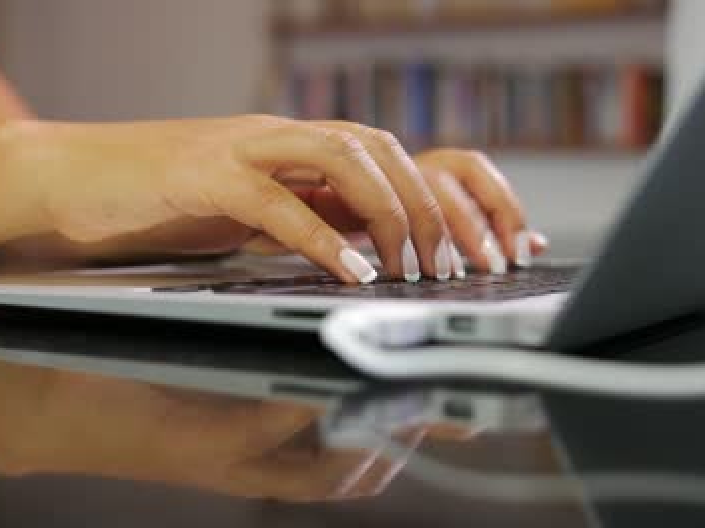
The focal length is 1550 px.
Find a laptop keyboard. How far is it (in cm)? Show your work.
Location: (399, 287)
Opposite edges: (155, 291), (571, 283)
Size in pixels = √((571 − 155)² + (291 − 283)²) = 416 px
Physical size ≈ 13.5 cm
Distance from the camera = focal length × physical size ÷ size in pixels = 1550 × 13.5 ÷ 416 = 50.3 cm
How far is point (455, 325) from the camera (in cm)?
40.6
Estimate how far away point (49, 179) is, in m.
0.573
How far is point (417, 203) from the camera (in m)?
0.532
